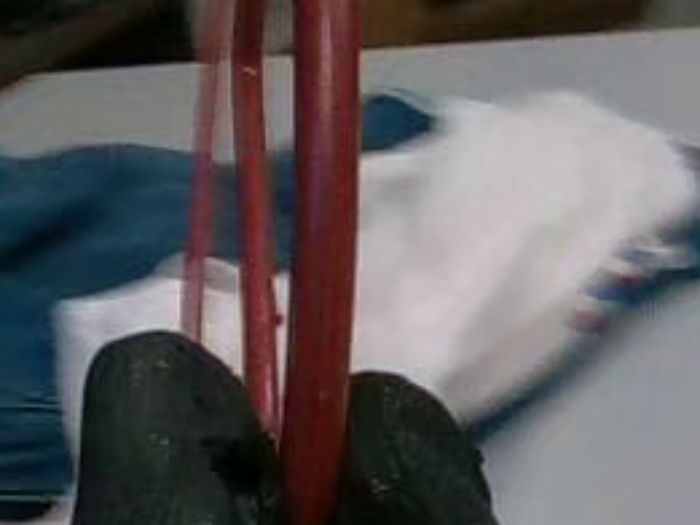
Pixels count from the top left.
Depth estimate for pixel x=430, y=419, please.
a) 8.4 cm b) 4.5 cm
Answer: a) 8.4 cm
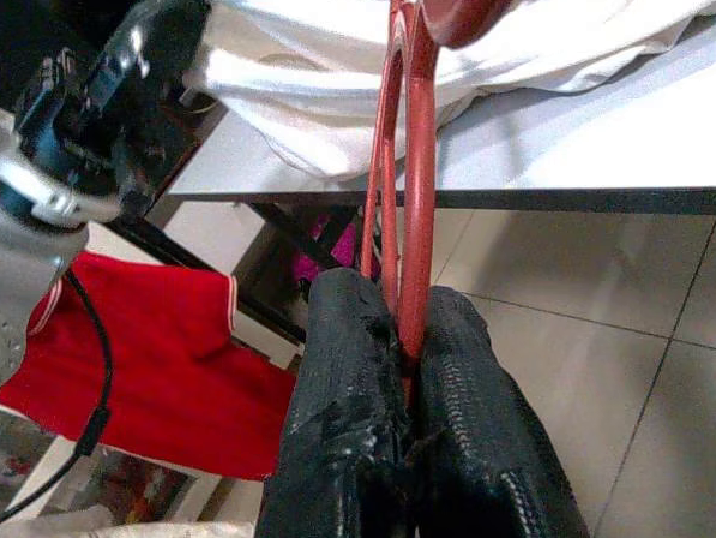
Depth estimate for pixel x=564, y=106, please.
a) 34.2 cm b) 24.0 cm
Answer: b) 24.0 cm
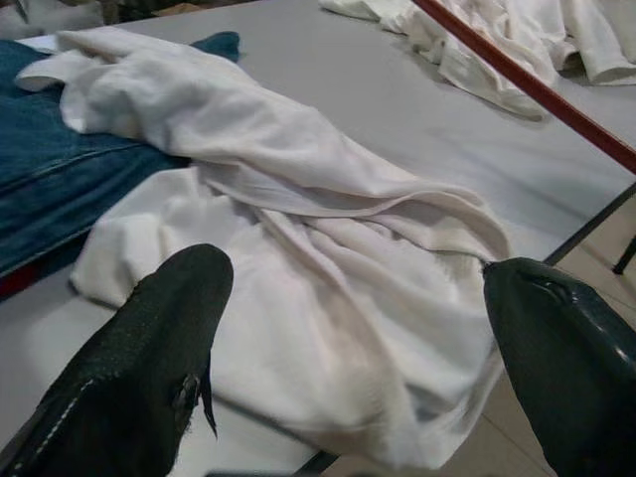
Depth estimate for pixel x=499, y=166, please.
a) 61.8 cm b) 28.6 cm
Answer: b) 28.6 cm
